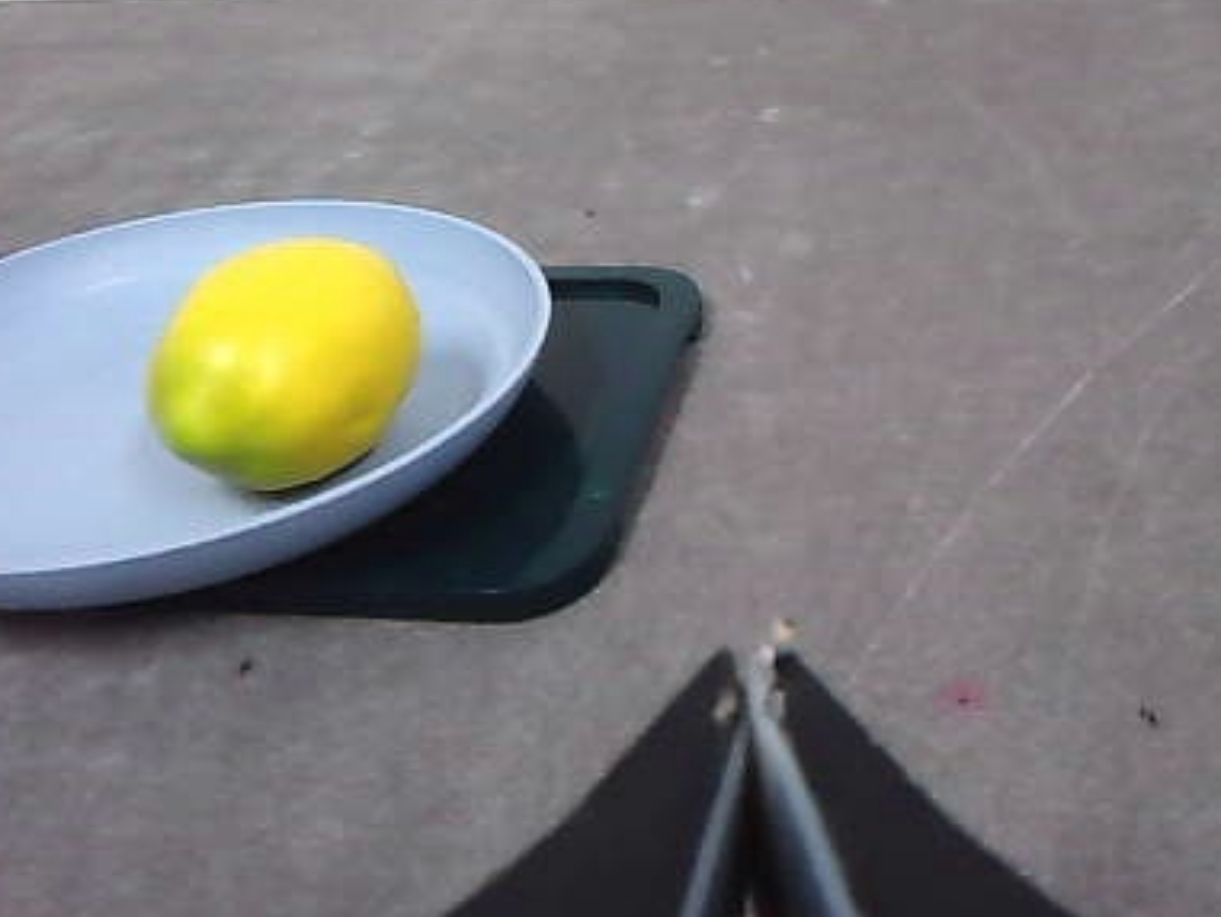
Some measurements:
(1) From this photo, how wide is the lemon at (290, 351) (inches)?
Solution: 2.2 in
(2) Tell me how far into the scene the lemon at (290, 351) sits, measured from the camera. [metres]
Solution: 0.340 m
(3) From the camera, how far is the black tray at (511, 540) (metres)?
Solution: 0.347 m
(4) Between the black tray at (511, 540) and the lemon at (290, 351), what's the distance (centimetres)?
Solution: 6.8 cm
